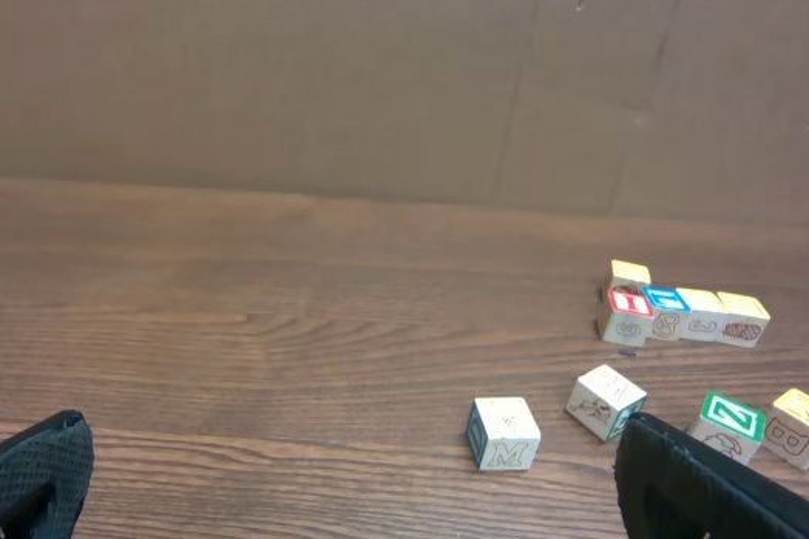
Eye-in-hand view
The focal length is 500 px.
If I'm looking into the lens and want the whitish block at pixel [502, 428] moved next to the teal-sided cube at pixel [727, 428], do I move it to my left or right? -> Left
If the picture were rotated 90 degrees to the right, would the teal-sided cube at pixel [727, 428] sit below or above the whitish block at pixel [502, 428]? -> Below
